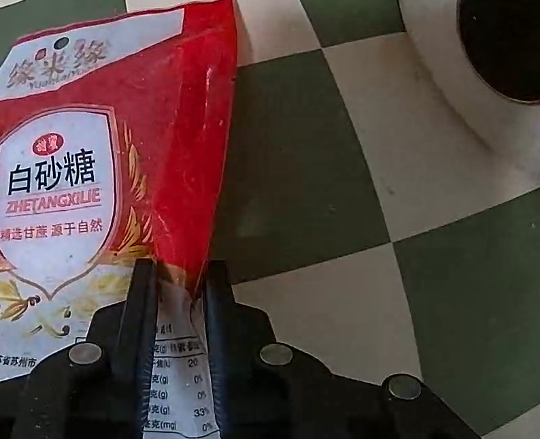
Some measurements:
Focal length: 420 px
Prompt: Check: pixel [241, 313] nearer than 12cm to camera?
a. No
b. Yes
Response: b.

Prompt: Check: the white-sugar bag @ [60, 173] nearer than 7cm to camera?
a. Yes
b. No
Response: b.

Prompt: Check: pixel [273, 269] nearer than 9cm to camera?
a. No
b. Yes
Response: a.

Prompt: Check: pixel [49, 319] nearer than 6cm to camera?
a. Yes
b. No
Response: b.

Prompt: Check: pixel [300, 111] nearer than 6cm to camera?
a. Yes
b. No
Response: b.

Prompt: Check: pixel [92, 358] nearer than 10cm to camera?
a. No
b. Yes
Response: b.

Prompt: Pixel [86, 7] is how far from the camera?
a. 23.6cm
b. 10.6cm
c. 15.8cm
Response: c.

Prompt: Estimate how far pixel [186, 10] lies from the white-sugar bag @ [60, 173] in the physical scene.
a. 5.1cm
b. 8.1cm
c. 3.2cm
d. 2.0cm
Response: b.

